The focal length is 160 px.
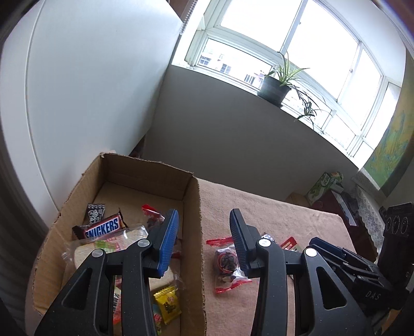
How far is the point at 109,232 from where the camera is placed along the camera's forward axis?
0.166 meters

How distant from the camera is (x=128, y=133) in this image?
1.463 feet

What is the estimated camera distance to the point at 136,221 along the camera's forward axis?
0.216 meters

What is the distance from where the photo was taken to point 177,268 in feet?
0.604

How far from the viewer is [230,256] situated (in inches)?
7.89

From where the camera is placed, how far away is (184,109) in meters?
0.680

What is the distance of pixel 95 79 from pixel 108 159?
139 millimetres

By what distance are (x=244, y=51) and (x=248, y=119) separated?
899mm

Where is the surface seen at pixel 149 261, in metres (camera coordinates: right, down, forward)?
(-0.027, 0.045, 0.066)

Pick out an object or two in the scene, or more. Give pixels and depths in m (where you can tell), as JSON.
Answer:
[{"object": "bagged sandwich", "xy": [86, 252]}, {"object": "green carton", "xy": [323, 186], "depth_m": 0.851}, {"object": "potted plant", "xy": [275, 85], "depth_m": 0.597}, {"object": "open cardboard box", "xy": [192, 207], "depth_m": 0.227}, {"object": "clear red-edged packet", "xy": [228, 263]}, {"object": "yellow packet", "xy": [168, 306], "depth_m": 0.119}]

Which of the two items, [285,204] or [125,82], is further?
[285,204]

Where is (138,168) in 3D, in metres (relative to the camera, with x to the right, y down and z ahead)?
(-0.107, -0.006, 0.242)

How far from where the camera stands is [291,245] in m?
0.279

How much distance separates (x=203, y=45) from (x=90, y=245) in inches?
57.50

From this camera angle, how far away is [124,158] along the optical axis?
9.05 inches

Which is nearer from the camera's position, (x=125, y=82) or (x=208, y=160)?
(x=125, y=82)

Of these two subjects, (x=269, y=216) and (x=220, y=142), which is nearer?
(x=269, y=216)

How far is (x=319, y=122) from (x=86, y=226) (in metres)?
2.045
